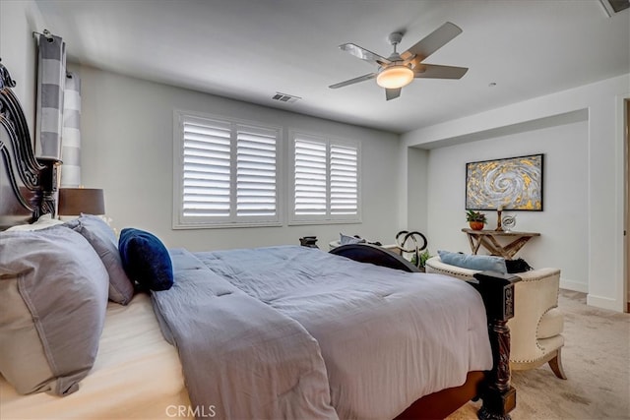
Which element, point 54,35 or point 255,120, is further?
point 255,120

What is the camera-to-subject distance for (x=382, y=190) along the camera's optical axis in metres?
5.82

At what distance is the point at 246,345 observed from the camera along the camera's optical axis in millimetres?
882

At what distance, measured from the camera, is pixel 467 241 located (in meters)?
5.51

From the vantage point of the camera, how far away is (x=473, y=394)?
4.98 feet

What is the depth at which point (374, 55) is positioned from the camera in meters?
2.31

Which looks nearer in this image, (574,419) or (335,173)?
(574,419)

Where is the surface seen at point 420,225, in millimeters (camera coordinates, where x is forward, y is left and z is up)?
(6105, -2216, -330)

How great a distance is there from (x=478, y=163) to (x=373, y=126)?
2.02m

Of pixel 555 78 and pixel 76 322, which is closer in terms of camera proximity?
pixel 76 322

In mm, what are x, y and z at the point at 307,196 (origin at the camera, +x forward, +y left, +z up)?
(4832, 122, 228)

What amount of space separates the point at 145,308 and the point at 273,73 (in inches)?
114

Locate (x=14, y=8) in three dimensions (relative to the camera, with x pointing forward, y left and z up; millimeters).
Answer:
(1875, 1934, 1298)

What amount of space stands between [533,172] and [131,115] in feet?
18.9

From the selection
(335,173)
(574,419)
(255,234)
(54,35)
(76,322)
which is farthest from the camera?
(335,173)

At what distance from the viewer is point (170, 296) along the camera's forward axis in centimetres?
126

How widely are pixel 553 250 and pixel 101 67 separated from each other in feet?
21.3

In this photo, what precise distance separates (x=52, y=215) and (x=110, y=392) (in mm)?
2121

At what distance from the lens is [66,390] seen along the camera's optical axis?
0.72 meters

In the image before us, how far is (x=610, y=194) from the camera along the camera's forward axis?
3.43 meters

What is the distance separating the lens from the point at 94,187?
10.8ft

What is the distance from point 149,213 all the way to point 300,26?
2745mm

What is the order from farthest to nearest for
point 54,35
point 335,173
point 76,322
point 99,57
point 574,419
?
1. point 335,173
2. point 99,57
3. point 54,35
4. point 574,419
5. point 76,322
